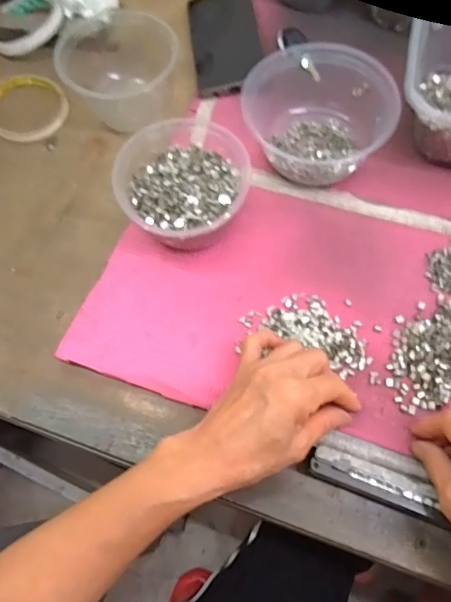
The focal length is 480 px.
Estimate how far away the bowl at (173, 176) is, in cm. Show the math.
Edges: (111, 184), (251, 184)
Real size ≈ 12.2 cm
Size in pixels = 251 − 111 = 140 px
Distance = focal length × real size ÷ size in pixels = 480 × 12.2 ÷ 140 = 41.8 cm
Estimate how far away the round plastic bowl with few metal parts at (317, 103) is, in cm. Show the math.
Edges: (242, 114), (401, 114)
Real size ≈ 15.1 cm
Size in pixels = 401 − 242 = 159 px
Distance = focal length × real size ÷ size in pixels = 480 × 15.1 ÷ 159 = 45.6 cm
